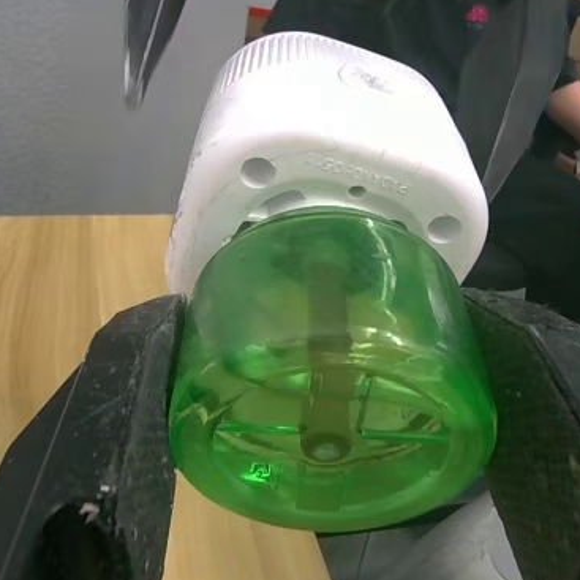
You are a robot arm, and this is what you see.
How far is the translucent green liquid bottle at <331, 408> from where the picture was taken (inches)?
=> 3.1 inches from the camera.
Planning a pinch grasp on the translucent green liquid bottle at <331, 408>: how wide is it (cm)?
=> 3.9 centimetres, roughly.
